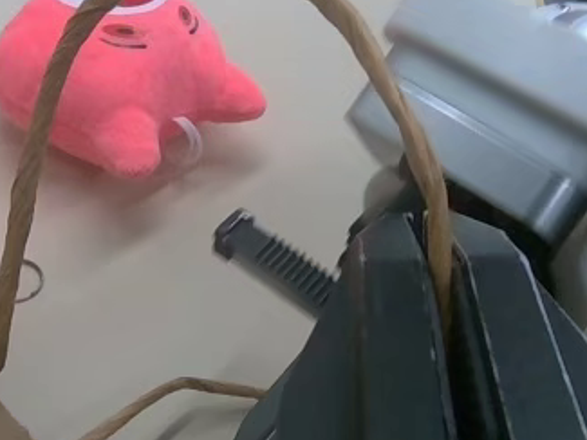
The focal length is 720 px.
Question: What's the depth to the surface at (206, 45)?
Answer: The camera is 30.4 cm from the surface at (206, 45).

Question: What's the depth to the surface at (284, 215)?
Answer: The camera is 31.9 cm from the surface at (284, 215).

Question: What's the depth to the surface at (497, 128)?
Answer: The camera is 12.2 cm from the surface at (497, 128).

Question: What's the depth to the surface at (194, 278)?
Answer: The camera is 28.5 cm from the surface at (194, 278).

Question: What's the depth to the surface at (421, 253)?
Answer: The camera is 7.7 cm from the surface at (421, 253).

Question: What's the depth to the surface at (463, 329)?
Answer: The camera is 7.0 cm from the surface at (463, 329).

